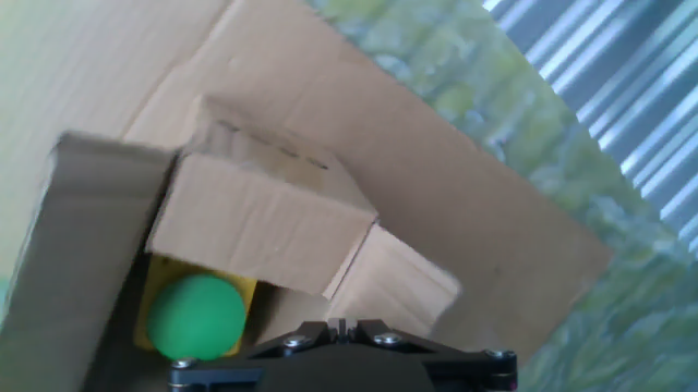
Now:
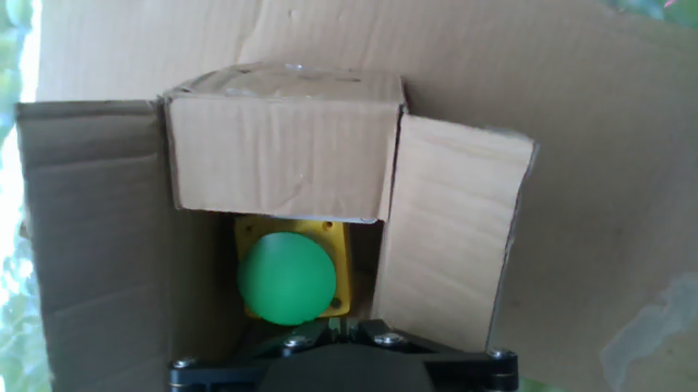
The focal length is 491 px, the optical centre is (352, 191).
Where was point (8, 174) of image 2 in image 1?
out of view
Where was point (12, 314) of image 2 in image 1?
out of view
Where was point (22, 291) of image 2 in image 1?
out of view
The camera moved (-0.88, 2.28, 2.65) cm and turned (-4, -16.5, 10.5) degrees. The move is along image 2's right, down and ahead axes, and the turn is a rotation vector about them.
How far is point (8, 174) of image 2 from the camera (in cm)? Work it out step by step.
Match in image 1: out of view, so can't triangulate
Depth by eye ≈ 38.4 cm
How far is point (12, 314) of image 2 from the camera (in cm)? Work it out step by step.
Match in image 1: out of view, so can't triangulate
Depth by eye ≈ 42.6 cm
